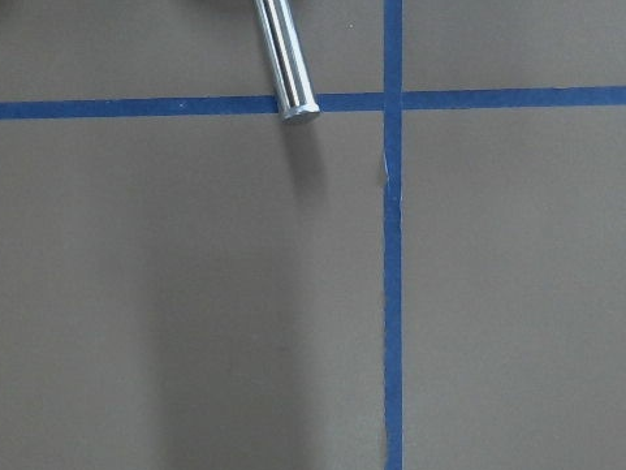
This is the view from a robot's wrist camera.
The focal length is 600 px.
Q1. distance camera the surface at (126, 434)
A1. 13.9 inches

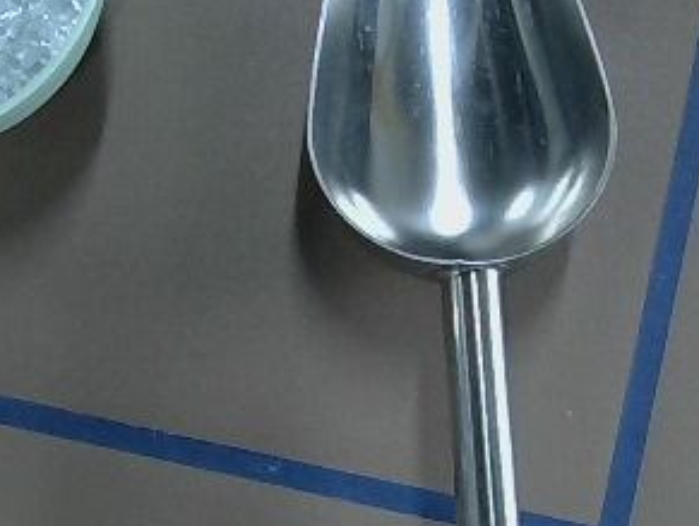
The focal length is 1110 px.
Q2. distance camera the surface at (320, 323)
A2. 15.3 inches

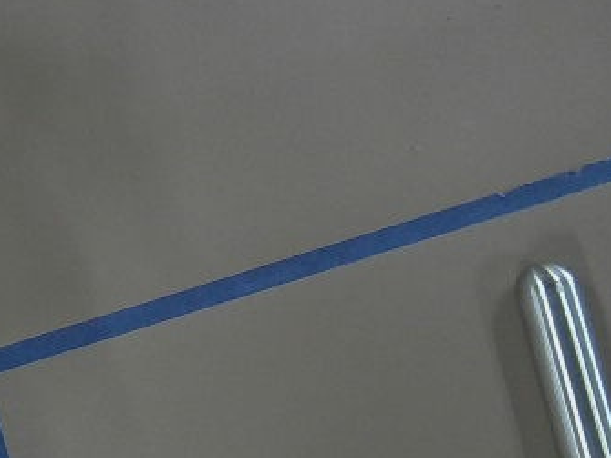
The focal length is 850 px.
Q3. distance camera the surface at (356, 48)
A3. 14.6 inches

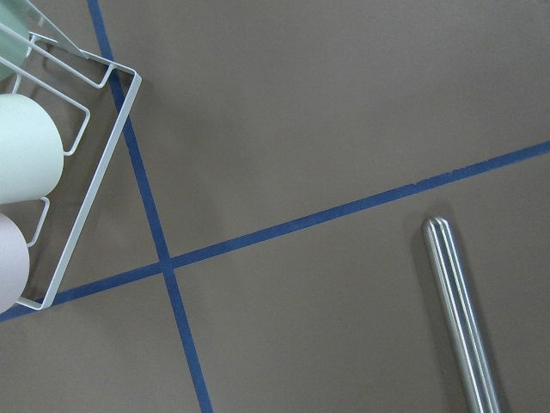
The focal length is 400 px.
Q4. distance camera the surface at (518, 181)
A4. 14.0 inches

